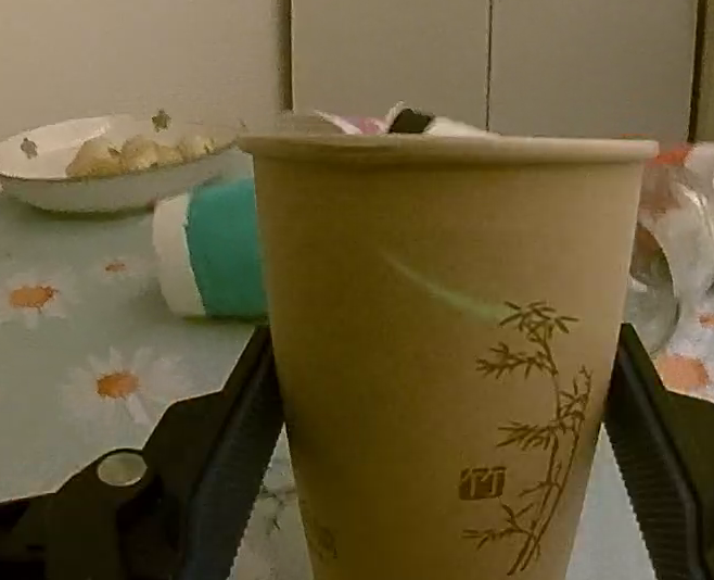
Point 469,326 and point 617,108: distance?
[1] 2.616 m
[2] 4.351 m
[3] 7.236 m
[4] 1.573 m
=> 4
What's the distance to point 143,83 from the camera position?
[1] 2.296 m
[2] 0.516 m
[3] 0.245 m
[4] 1.089 m
=> 4
Estimate, in the real 3D scene, the distance from point 437,192 to point 395,184.
=> 0.005 m.
Estimate depth: point 469,326.
[1] 0.084 m
[2] 0.120 m
[3] 0.059 m
[4] 0.171 m
=> 1
How far does point 143,83 sit from point 268,408?
[1] 1.864 m
[2] 5.243 m
[3] 1.111 m
[4] 3.126 m
=> 3
What is the distance between the camera and point 395,184?
[1] 0.079 m
[2] 0.114 m
=> 1
Is it point 617,108 or point 437,192 that's closer to the camera?
[1] point 437,192
[2] point 617,108
=> 1
whats closer to the camera point 49,273 or point 268,408
[1] point 268,408
[2] point 49,273
=> 1
